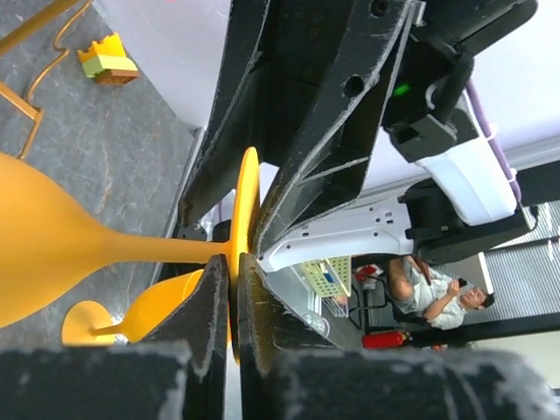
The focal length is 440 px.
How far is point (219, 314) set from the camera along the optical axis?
0.295ft

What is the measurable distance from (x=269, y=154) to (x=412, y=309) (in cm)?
389.2

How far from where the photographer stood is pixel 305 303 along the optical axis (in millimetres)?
1085

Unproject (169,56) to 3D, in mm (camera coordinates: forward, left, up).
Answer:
(731, 190, 262)

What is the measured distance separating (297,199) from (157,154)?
0.542 meters

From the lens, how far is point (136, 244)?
0.507ft

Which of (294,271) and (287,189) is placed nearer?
(287,189)

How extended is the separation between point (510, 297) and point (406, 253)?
4.017 metres

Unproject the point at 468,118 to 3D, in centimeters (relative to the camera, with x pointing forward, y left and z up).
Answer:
(33.6, -13.8, 6.8)

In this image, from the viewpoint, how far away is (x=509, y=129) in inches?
32.06

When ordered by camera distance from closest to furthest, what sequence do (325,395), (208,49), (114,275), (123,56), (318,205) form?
(325,395), (318,205), (114,275), (123,56), (208,49)

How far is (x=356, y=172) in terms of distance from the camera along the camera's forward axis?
0.738ft

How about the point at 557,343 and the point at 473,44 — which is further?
the point at 557,343

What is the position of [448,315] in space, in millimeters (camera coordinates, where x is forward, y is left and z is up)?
(3771, -1386, -875)

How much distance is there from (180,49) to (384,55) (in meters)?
0.617

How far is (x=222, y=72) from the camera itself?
0.656 feet

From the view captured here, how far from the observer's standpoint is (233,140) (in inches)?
8.09

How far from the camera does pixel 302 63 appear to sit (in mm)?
214

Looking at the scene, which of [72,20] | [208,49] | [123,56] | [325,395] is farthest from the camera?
[208,49]

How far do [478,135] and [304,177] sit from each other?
0.757 ft

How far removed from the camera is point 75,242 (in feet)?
0.489

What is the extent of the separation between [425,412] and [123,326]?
1.432ft

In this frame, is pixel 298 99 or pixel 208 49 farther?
pixel 208 49
